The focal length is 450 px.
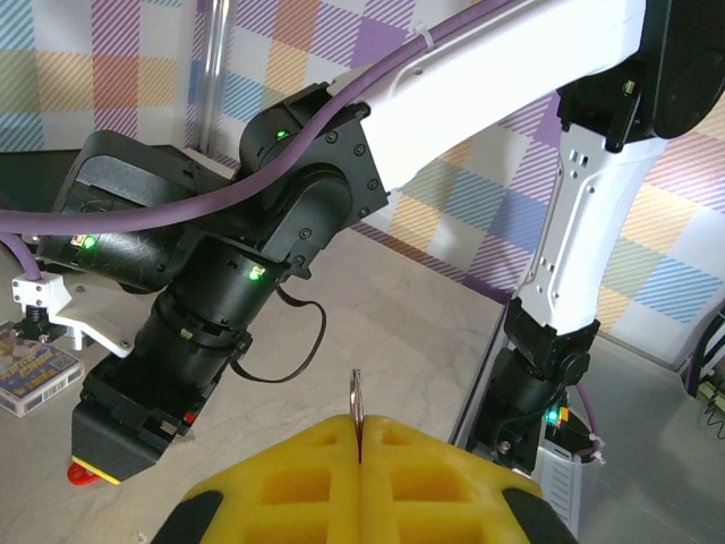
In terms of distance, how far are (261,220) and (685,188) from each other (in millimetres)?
682

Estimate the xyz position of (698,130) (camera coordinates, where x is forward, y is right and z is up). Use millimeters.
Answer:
(616, 479, 200)

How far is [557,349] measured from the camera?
443mm

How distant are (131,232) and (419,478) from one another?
193 mm

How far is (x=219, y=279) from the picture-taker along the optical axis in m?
0.248

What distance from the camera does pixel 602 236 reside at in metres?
0.373

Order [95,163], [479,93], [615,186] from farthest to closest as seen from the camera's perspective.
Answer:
[615,186]
[479,93]
[95,163]

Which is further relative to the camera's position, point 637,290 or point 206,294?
point 637,290

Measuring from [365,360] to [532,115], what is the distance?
483mm

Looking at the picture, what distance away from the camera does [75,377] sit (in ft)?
1.275

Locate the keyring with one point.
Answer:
(356, 414)

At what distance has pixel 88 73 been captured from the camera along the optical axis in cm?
71.1

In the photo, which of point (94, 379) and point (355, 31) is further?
point (355, 31)

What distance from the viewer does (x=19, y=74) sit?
626 mm

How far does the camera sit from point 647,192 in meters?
0.669

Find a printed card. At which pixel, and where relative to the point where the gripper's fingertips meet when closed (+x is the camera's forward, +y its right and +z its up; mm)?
[34,368], offset (278, -272, -45)

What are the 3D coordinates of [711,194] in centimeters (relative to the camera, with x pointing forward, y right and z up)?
(63.5, 51.4, 11.4)

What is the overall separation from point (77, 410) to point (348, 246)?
54.2 centimetres

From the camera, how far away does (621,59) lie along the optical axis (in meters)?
0.264
